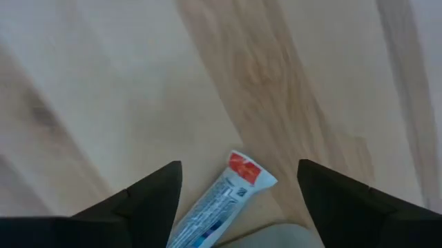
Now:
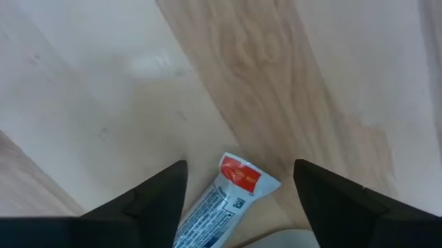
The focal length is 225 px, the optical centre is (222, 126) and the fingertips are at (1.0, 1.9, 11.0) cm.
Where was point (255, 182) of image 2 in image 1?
[255, 176]
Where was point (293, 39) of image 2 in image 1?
[289, 62]
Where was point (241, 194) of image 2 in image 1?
[244, 185]
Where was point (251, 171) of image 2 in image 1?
[252, 167]
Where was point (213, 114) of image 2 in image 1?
[224, 119]
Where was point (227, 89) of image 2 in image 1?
[236, 99]
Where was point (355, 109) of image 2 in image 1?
[340, 122]
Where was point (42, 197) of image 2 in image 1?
[81, 178]
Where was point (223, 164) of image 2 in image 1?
[231, 159]
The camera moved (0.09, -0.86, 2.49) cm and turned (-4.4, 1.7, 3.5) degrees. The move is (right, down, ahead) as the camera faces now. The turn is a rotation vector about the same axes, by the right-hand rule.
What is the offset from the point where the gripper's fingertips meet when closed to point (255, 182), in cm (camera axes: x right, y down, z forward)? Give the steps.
Match in image 1: (255, 176)
Lens distortion: small
With the camera's turn undone = (255, 176) rotated by (4.4, -1.7, -3.5) degrees = (250, 156)
Parallax in y = 156 - 182 = -26 px
Pixels from centre = 156 - 126 = 30 px
Depth = (focal length * move down - pixels from centre * move ahead) / parallax = (225 * (-0.86) - 30 * 2.49) / (-26) = (-193.5 - 74.7) / (-26) = -268.2 / (-26) = 10.3 cm
Right of the camera = (x - centre x) * depth / focal length = (255 - 222) * 10.3 / 225 = 1.5 cm
Down from the camera = (y - centre y) * depth / focal length = (182 - 126) * 10.3 / 225 = 2.6 cm
From the fingertips = (right, down, depth) - fingertips = (1.5, 2.6, 10.3) - (1.0, 1.9, 11.0) = (0.5, 0.7, -0.7) cm
Between the fingers? yes
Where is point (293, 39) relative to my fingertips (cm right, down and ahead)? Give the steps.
Match in image 1: (289, 62)
Lens distortion: small
With the camera's turn undone = (289, 62) rotated by (4.4, -1.7, -3.5) degrees = (279, 40)
Parallax in x = 279 - 293 = -14 px
Pixels from centre = 279 - 222 = 57 px
Depth = (focal length * move right - pixels from centre * move ahead) / parallax = (225 * 0.09 - 57 * 2.49) / (-14) = (20.25 - 141.93) / (-14) = -121.68 / (-14) = 8.7 cm
Right of the camera = (x - centre x) * depth / focal length = (293 - 222) * 8.7 / 225 = 2.7 cm
Down from the camera = (y - centre y) * depth / focal length = (39 - 126) * 8.7 / 225 = -3.4 cm
From the fingertips = (right, down, depth) - fingertips = (2.7, -3.4, 8.7) - (1.0, 1.9, 11.0) = (1.7, -5.3, -2.3) cm
Between the fingers? no
